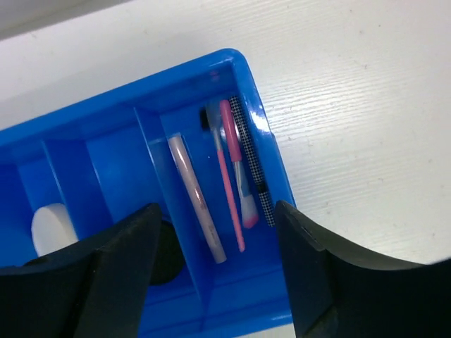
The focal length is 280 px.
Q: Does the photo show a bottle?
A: No
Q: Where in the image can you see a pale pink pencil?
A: [194, 190]
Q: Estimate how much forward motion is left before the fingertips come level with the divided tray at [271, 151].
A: 5.2 centimeters
